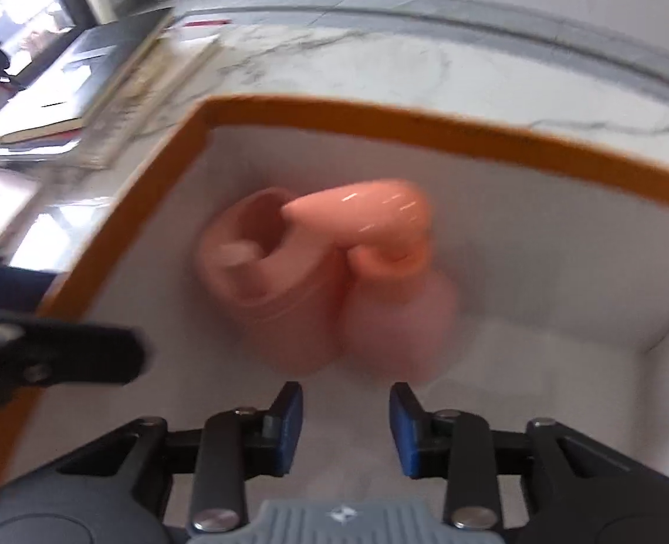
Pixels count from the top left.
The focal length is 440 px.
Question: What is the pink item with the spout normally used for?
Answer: It is normally used to dispense liquid through its spout.

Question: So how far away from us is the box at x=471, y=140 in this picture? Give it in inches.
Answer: Approximately 5.0in

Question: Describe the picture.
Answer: A robot gripper reaches into a whitish box with an orange-brown rim that holds pink plastic items, on a marbled surface with books nearby.

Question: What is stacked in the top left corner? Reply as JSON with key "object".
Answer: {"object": "books"}

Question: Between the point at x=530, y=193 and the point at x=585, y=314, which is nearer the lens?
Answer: The point at x=530, y=193

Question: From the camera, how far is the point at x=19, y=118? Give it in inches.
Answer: Approximately 14.1in

